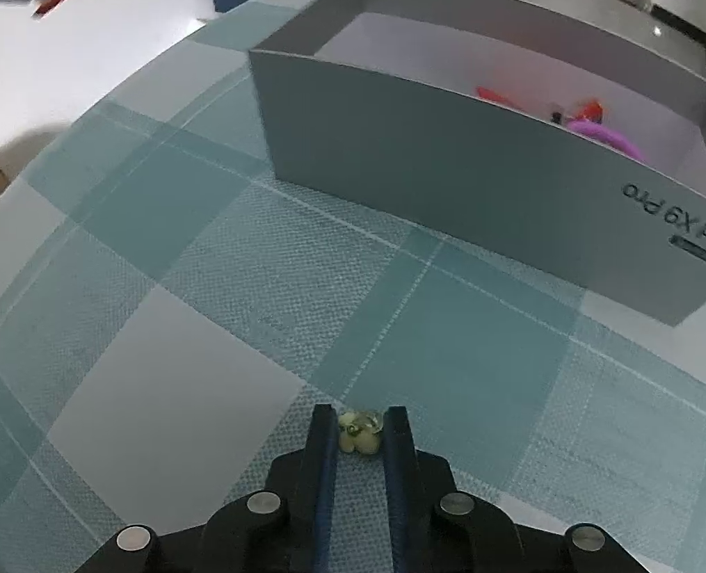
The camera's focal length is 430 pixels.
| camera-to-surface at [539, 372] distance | 132 millimetres |
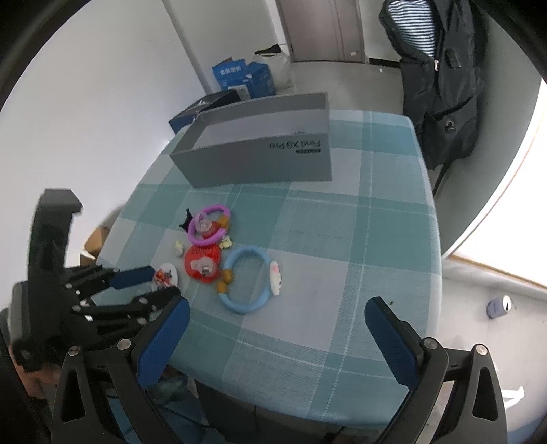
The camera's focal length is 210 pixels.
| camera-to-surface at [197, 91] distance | 1019 millimetres |
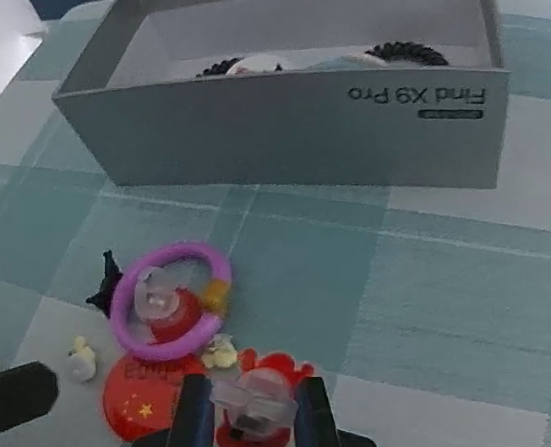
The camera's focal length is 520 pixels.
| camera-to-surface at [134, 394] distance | 182 millimetres |
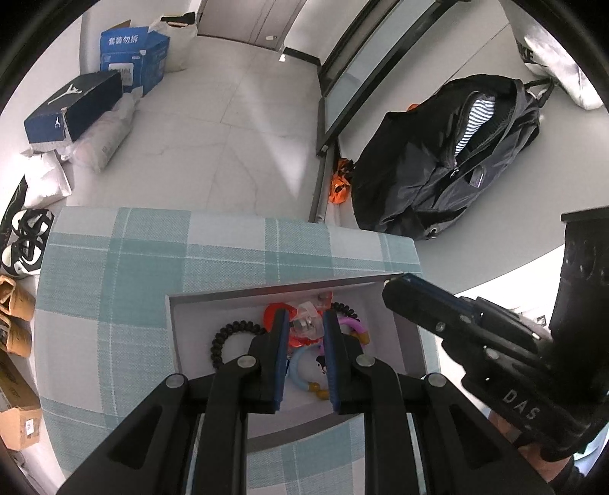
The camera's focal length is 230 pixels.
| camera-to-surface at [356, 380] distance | 73 millimetres |
